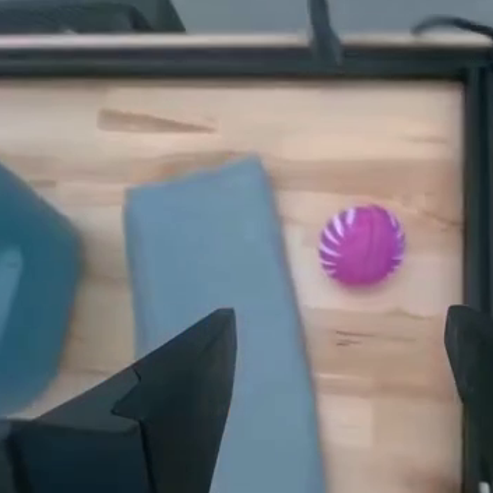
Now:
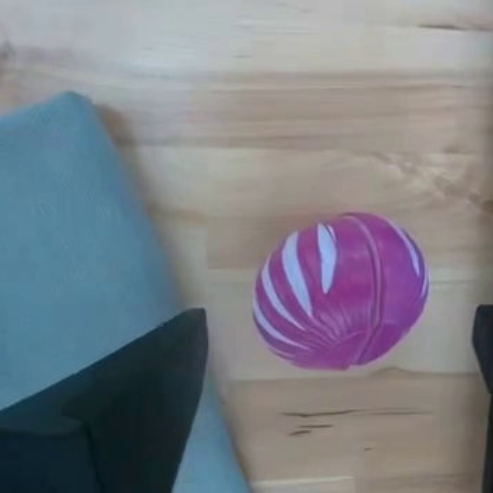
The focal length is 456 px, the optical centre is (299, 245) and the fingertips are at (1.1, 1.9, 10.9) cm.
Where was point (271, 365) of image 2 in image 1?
[328, 297]
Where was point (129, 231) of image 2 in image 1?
[269, 214]
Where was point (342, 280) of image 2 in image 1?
[355, 225]
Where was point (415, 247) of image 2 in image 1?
[395, 218]
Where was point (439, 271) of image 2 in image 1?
[423, 256]
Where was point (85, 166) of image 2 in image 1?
[255, 186]
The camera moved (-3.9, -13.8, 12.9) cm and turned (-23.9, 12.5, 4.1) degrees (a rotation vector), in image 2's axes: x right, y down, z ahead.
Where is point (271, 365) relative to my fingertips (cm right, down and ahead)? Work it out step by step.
Match in image 1: (328, 297)
Lens distortion: small
With the camera's turn undone = (328, 297) rotated by (23.9, -12.5, -4.1) degrees = (222, 102)
Parallax in y = 102 - 365 = -263 px
Pixels from centre = 102 - 245 = -143 px
Depth = (focal length · move down - pixels from centre · move ahead) / parallax = (456 · (-13.8) - (-143) · 12.9) / (-263) = (-6292.8 - (-1844.7)) / (-263) = -4448.1 / (-263) = 16.9 cm
Right of the camera = (x - centre x) · depth / focal length = (271 - 299) · 16.9 / 456 = -1.0 cm
Down from the camera = (y - centre y) · depth / focal length = (365 - 245) · 16.9 / 456 = 4.4 cm
Offset = (right, down, depth) - fingertips = (-1.0, 4.4, 16.9) - (1.1, 1.9, 10.9) = (-2.1, 2.5, 6.0) cm
Between the fingers? no
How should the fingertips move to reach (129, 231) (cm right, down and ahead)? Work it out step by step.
Match in image 1: (269, 214)
Lens distortion: small
With the camera's turn undone = (269, 214) rotated by (23.9, -12.5, -4.1) degrees = (143, 5)
Parallax in y = 5 - 231 = -226 px
Pixels from centre = 5 - 245 = -240 px
Depth = (focal length · move down - pixels from centre · move ahead) / parallax = (456 · (-13.8) - (-240) · 12.9) / (-226) = (-6292.8 - (-3096)) / (-226) = -3196.8 / (-226) = 14.1 cm
Right of the camera = (x - centre x) · depth / focal length = (129 - 299) · 14.1 / 456 = -5.3 cm
Down from the camera = (y - centre y) · depth / focal length = (231 - 245) · 14.1 / 456 = -0.4 cm
Offset = (right, down, depth) - fingertips = (-5.3, -0.4, 14.1) - (1.1, 1.9, 10.9) = (-6.4, -2.3, 3.2) cm
Between the fingers? no
